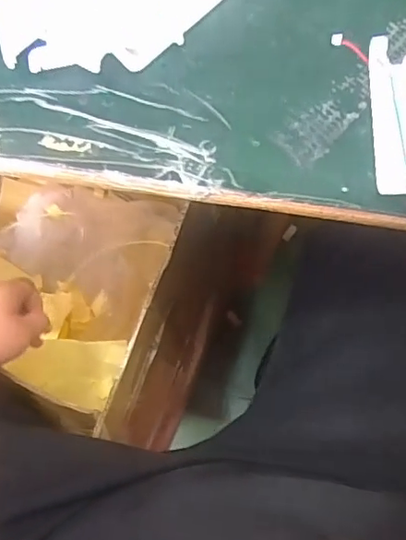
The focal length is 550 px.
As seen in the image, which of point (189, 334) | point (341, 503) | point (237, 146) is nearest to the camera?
point (341, 503)

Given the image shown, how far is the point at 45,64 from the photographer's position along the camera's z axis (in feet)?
1.28

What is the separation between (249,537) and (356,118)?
274mm

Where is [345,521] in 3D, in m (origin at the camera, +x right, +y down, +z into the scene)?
(0.087, 0.154, 0.325)

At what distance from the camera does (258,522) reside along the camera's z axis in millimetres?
321

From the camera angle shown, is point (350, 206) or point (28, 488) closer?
point (350, 206)

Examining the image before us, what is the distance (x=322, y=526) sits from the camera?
0.32 metres

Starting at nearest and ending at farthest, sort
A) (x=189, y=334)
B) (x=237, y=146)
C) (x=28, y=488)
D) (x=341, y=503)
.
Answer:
(x=341, y=503), (x=237, y=146), (x=28, y=488), (x=189, y=334)

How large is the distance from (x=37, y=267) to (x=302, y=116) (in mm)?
510

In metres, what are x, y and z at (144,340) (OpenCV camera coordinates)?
(-0.060, 0.073, 0.558)

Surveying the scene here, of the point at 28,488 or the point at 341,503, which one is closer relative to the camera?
the point at 341,503

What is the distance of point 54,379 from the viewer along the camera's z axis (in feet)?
2.26

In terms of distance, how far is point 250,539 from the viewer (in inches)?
11.99

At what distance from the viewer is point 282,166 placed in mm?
375

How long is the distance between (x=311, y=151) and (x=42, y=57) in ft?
0.63

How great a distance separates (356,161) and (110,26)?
18.7 centimetres

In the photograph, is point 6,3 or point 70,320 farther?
point 70,320

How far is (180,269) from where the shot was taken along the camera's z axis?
59.8 centimetres

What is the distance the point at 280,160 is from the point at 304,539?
0.24m

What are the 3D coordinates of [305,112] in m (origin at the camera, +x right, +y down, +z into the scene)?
(0.067, -0.102, 0.384)

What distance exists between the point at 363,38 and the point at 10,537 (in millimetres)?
447

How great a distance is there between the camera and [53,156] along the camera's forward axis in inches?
15.05

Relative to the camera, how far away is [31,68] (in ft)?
1.28
